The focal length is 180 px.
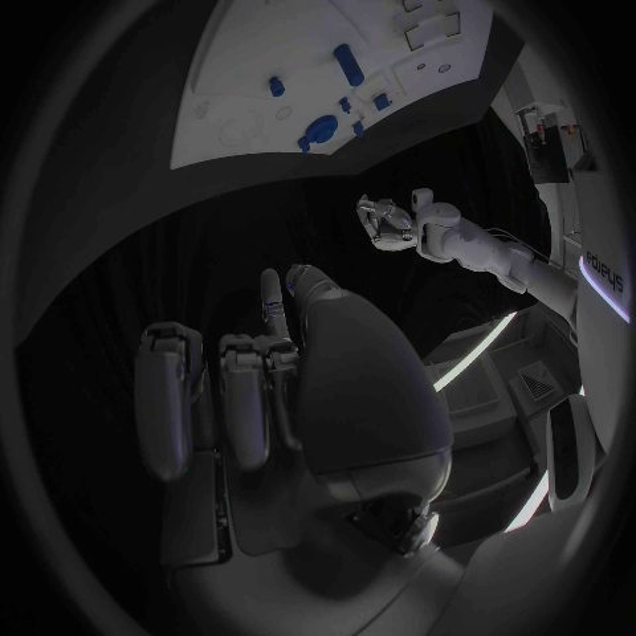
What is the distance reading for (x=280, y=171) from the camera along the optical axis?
368 millimetres

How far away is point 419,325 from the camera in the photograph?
1123 millimetres

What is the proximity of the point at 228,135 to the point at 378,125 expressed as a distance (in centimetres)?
33.9

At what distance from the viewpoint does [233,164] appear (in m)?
0.24

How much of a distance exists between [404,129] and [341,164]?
0.726 feet

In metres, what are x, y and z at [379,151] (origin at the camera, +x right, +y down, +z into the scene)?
(0.227, -0.459, 0.493)

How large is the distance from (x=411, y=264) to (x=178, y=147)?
3.581 feet

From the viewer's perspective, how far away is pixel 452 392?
75.54 inches

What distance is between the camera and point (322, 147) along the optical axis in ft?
1.10

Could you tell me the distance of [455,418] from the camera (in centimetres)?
178.5

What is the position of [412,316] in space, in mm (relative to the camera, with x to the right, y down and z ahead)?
(658, -9, 1088)

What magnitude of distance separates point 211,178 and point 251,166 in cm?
7.9

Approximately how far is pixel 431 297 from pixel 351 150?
3.147 feet

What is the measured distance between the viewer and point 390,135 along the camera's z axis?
0.38 meters

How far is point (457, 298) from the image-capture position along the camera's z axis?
1.06 meters

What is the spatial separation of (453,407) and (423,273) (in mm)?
1912

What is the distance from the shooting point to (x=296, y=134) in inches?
9.61

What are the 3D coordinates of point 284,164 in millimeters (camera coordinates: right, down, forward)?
(-66, -275, 344)
